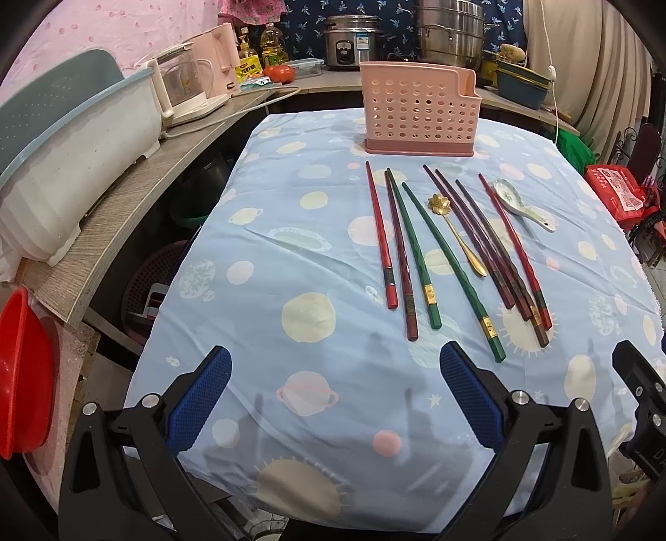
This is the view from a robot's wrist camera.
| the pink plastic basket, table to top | 138 millimeters |
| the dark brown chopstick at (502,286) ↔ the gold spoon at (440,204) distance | 118 millimeters |
